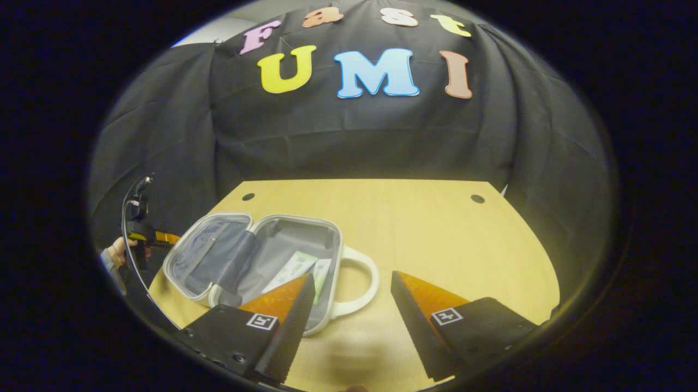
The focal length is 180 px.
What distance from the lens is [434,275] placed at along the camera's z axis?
0.985ft

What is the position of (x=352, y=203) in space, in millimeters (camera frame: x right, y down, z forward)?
(19, -34, 528)

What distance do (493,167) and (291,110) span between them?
963 mm

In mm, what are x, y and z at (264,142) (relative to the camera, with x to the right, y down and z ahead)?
(-371, -368, 703)

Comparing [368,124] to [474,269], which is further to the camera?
[368,124]

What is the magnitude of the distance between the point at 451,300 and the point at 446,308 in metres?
0.012

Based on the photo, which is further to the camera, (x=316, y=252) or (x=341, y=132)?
(x=341, y=132)

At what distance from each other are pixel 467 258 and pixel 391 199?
0.297 meters

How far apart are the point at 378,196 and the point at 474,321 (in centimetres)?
51.1

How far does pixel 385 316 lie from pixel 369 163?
63.8 centimetres

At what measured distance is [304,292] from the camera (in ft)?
0.370

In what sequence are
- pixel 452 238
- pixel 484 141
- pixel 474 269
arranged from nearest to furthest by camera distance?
1. pixel 474 269
2. pixel 452 238
3. pixel 484 141

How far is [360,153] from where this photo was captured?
693 mm

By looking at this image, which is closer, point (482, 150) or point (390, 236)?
point (390, 236)

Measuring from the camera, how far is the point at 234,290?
255mm

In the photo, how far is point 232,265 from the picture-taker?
272 millimetres

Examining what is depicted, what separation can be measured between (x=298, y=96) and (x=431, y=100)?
52.5cm

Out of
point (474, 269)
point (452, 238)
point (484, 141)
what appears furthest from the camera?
point (484, 141)

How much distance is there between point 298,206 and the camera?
52.8cm

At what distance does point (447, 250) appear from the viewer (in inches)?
13.67

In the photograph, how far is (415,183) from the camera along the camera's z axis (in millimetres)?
607

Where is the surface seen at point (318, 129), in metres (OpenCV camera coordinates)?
(-0.112, -0.382, 0.648)

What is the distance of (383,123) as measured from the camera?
1.982ft
